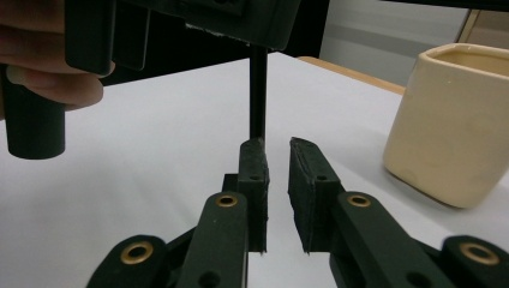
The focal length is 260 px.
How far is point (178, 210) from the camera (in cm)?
21.1
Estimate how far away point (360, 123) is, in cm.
33.2
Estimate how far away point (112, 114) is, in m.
0.345
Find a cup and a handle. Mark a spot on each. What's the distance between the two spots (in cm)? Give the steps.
Cup: pixel (445, 153), depth ~ 19.5 cm
Handle: pixel (34, 113), depth ~ 14.6 cm
Gap in the image plane ~ 27.0 cm
Depth gap = 19.5 - 14.6 = 4.9 cm
Total distance = sqrt(gap in the image plane**2 + depth gap**2) = sqrt(27.0**2 + 4.9**2) = 27.4 cm
